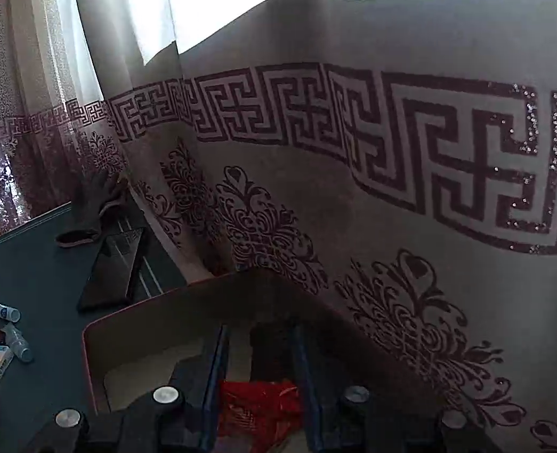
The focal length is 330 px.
**Find out if the spot at pixel (341, 127) is farther than 31 cm from the camera
1) Yes 2) No**
2) No

**Find out if the spot at pixel (257, 301) is farther than 59 cm from the camera
1) Yes 2) No**
2) No

**Find out if the spot at pixel (298, 276) is farther than 17 cm from the camera
1) No 2) Yes**
2) Yes

